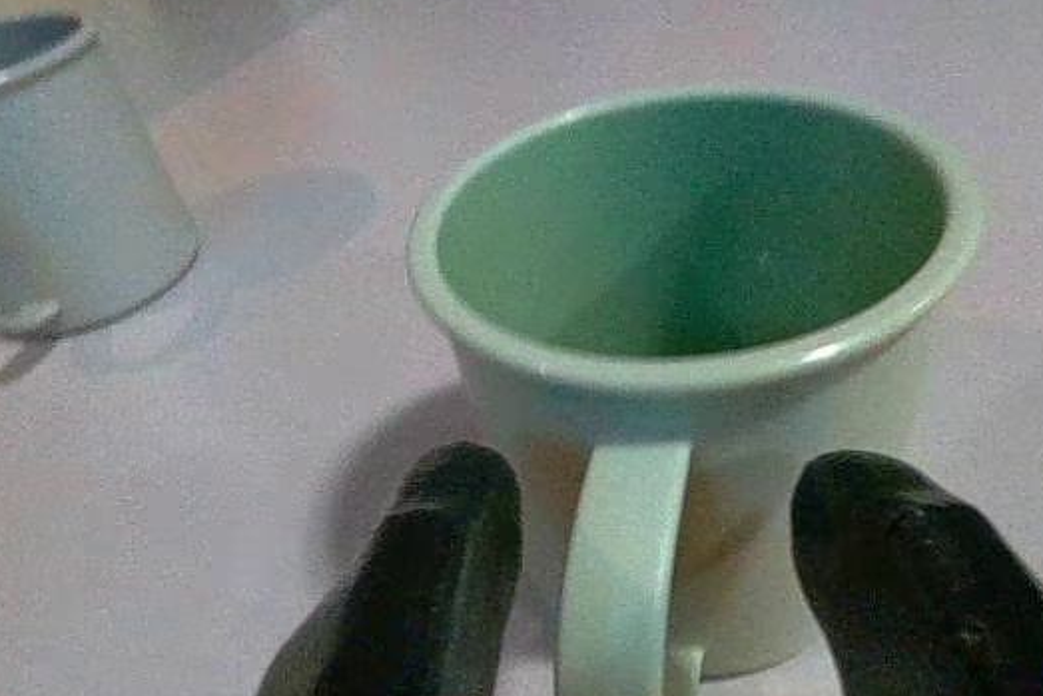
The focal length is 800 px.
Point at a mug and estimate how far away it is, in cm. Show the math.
Position in the image: (72, 220)
Edges: (77, 18), (77, 330)
Size in the image = 330 - 18 = 312 px
Actual size ~ 9.5 cm
Depth = focal length * actual size / size in the image = 800 * 9.5 / 312 = 24.4 cm
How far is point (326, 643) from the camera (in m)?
0.07
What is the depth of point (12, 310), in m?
0.24
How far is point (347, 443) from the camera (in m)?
0.20
